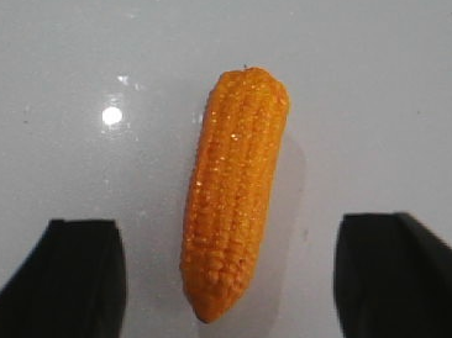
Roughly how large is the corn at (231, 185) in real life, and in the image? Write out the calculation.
Physical size ≈ 13.5 cm
Edge pixels: (204, 321), (255, 68)
Size in pixels = sqrt((255 - 204)^2 + (321 - 68)^2) = 258 px
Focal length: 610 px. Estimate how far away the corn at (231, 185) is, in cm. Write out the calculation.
Distance from the camera = focal length * physical size / size in pixels = 610 * 13.5 / 258 = 31.9 cm
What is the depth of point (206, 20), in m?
0.412
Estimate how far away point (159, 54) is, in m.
0.397
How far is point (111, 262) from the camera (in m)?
0.103
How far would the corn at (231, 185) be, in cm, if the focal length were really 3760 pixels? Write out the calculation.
Distance from the camera = focal length * physical size / size in pixels = 3760 * 13.5 / 258 = 196.7 cm
